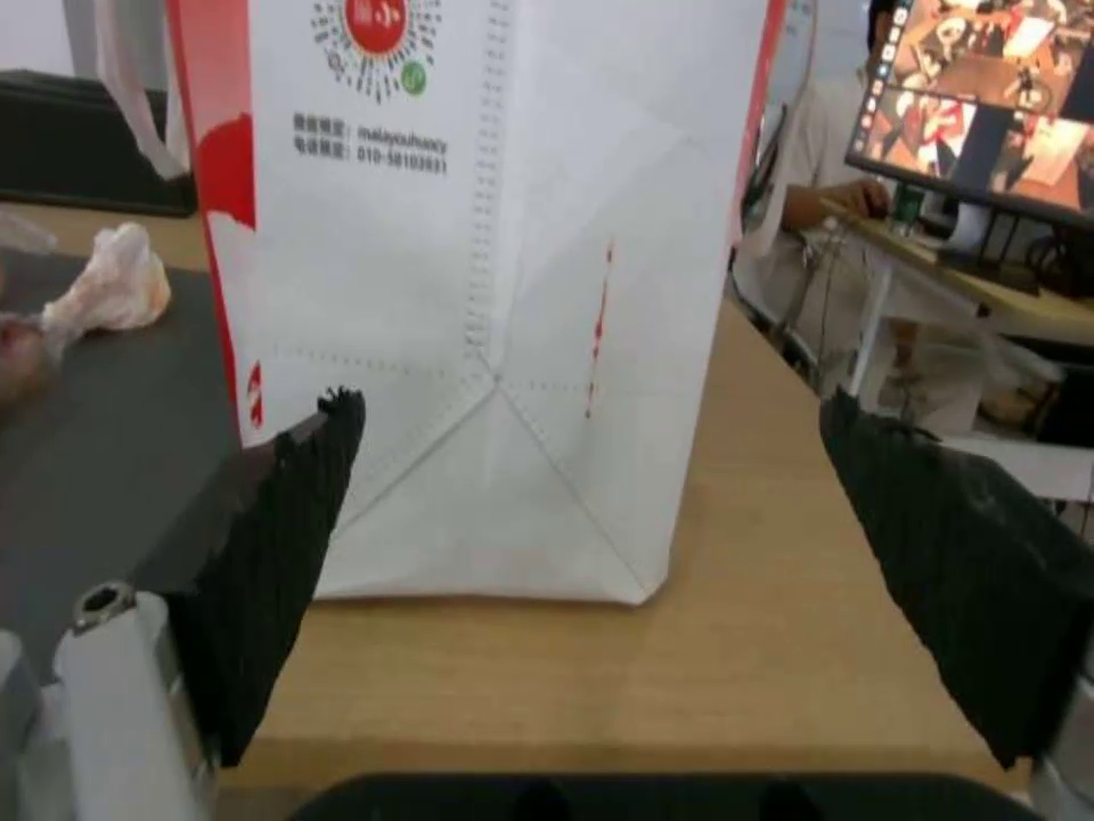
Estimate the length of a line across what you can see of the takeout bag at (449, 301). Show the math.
Real span ≈ 21.8 cm
Edges: (219, 301), (719, 301)
Span in pixels = 719 - 219 = 500 px
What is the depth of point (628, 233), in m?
0.228
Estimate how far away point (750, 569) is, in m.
0.341
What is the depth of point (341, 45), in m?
0.200
